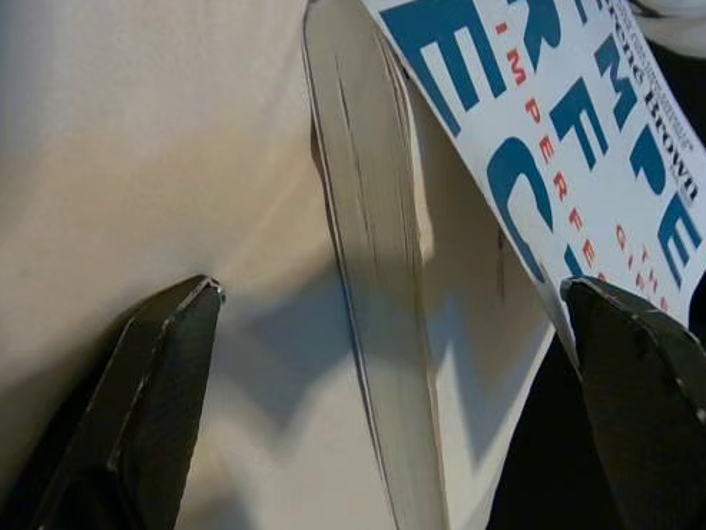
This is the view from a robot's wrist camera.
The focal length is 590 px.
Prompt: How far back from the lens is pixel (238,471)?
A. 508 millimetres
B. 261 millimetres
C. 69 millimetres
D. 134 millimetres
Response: D

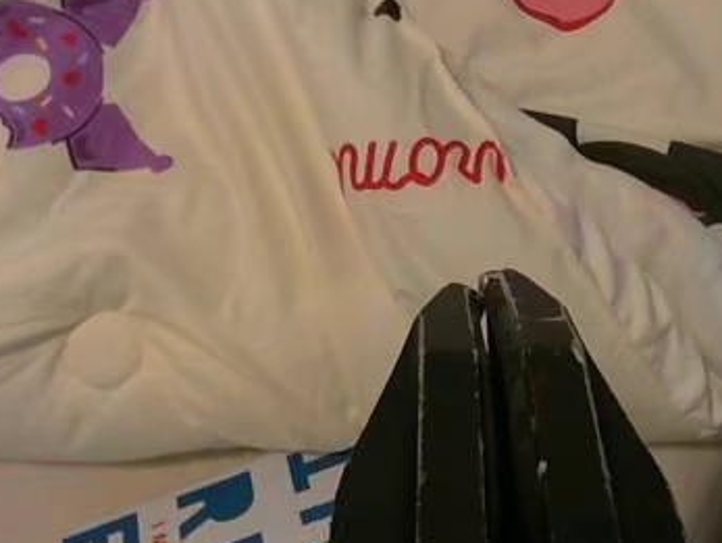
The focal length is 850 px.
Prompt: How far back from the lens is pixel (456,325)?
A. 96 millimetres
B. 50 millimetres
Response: A

